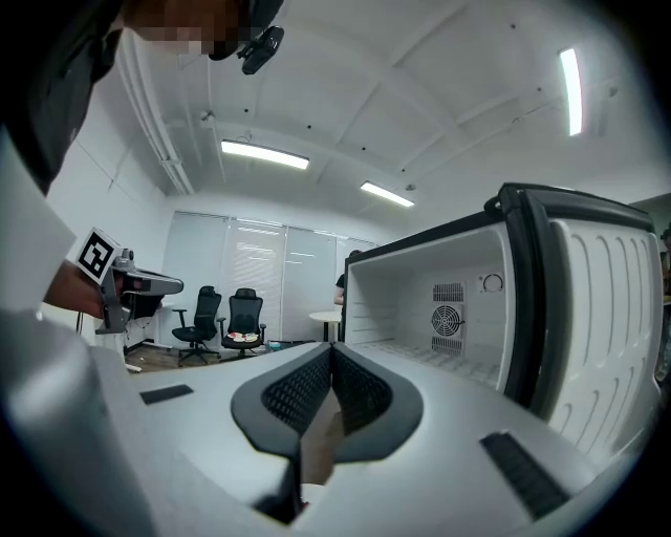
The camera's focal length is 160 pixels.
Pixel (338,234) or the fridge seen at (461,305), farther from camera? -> pixel (338,234)
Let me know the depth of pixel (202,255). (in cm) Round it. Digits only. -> 234
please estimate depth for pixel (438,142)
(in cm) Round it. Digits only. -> 214
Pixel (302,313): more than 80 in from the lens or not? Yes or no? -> Yes.
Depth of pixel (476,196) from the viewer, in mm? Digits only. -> 2500
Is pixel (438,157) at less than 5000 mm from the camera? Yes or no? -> Yes.
